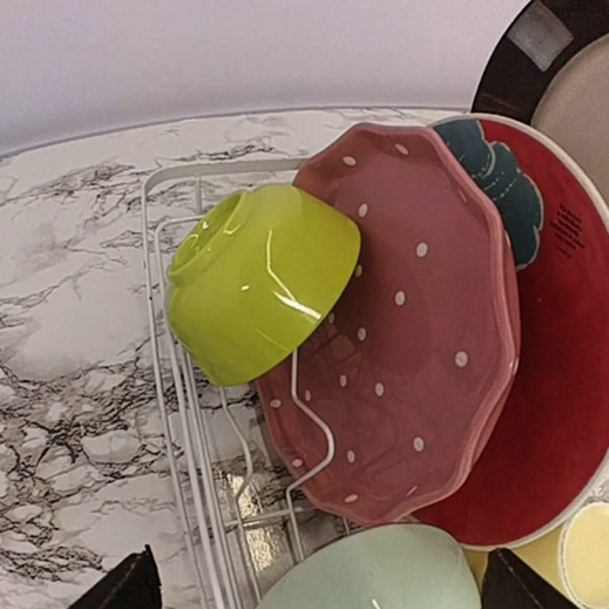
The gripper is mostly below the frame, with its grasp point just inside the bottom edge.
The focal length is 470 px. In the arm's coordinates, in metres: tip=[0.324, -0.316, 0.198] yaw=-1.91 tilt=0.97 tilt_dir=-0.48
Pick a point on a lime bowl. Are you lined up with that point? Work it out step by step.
Lime bowl: at (259, 282)
Going straight down, the gripper lands at: (275, 580)
Error right in the picture ~ -0.014 m
Error up in the picture ~ 0.117 m
Picture right, in the arm's axes = (cos(yaw), sin(yaw)) = (cos(-1.91), sin(-1.91)) = (-0.333, -0.943)
Picture up, in the arm's axes = (-sin(yaw), cos(yaw)) = (0.943, -0.333)
Move = error right * picture right + error up * picture up = -0.014 * (-0.333, -0.943) + 0.117 * (0.943, -0.333) = (0.115, -0.026) m
New position = tip + move = (0.324, -0.316) + (0.115, -0.026) = (0.439, -0.342) m
Length of the move = sqrt(0.115**2 + (-0.026)**2) = 0.118 m
Lined up (within 0.02 m)? 0.118 >= 0.02, so no
